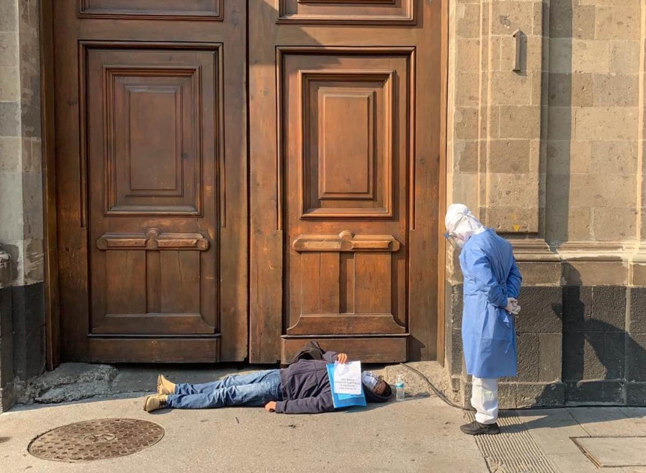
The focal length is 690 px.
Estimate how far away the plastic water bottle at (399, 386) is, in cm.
554.7
